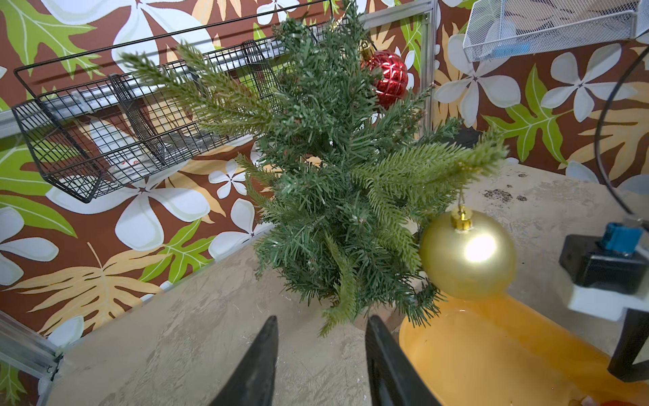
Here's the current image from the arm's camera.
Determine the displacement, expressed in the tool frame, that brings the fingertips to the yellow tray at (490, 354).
In the end effector's own frame, reaching the yellow tray at (490, 354) takes a move of 0.228 meters to the right, 0.226 meters down and 0.125 meters forward.
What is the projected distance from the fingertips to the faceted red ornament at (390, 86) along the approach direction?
The faceted red ornament at (390, 86) is 0.174 meters ahead.
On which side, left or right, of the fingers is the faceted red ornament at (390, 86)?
Right, that's it.
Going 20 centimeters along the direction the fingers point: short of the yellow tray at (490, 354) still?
No
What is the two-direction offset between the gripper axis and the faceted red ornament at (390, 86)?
To center the faceted red ornament at (390, 86) on the tool axis, the gripper moves 0.064 meters to the right and 0.081 meters up.
